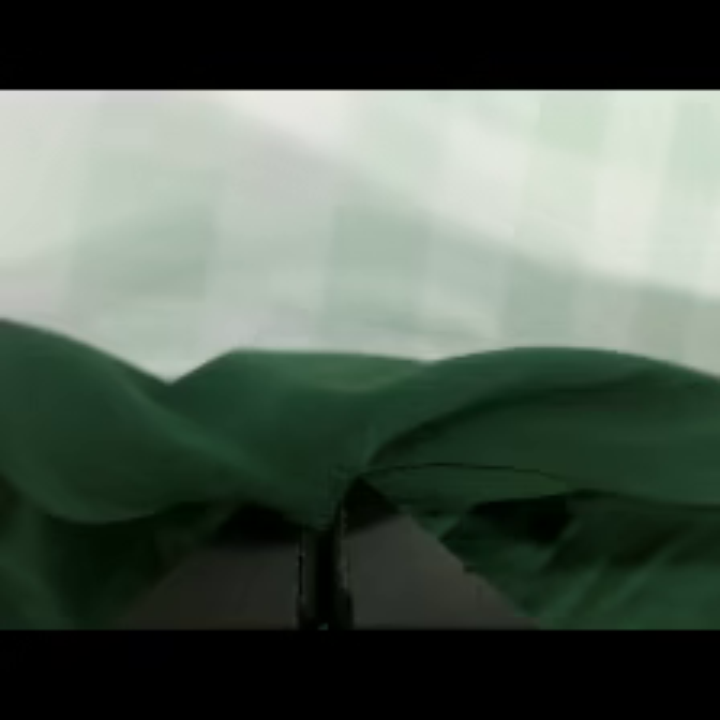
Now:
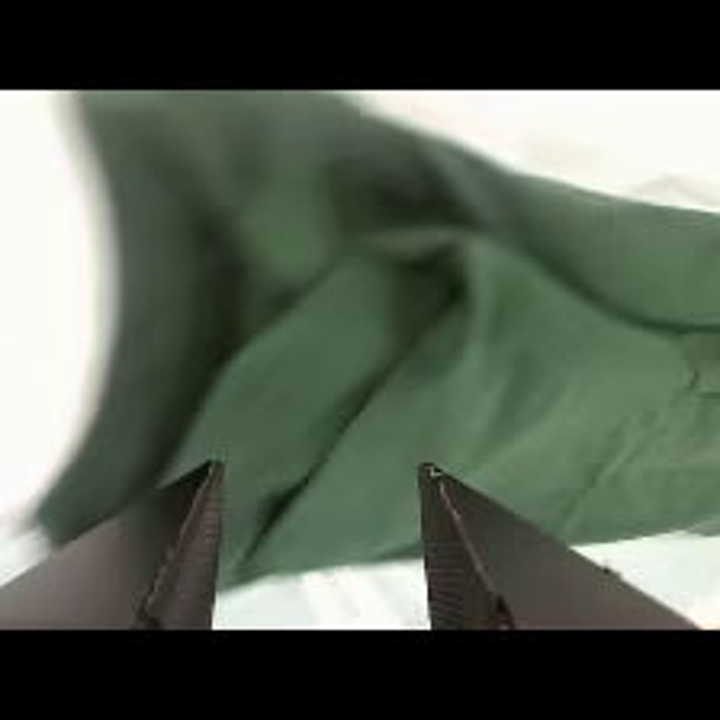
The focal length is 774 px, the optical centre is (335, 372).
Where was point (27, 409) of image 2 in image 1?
out of view
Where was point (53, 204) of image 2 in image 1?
out of view
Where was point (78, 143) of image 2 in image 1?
out of view
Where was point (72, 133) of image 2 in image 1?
out of view
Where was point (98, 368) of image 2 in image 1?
out of view
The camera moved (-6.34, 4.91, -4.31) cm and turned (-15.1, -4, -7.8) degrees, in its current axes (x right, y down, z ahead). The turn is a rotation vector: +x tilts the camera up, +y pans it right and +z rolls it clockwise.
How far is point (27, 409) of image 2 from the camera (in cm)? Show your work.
Same point in image 1: out of view, so can't triangulate
Depth: about 25.0 cm
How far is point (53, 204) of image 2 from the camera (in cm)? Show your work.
Same point in image 1: out of view, so can't triangulate
Depth: about 22.5 cm
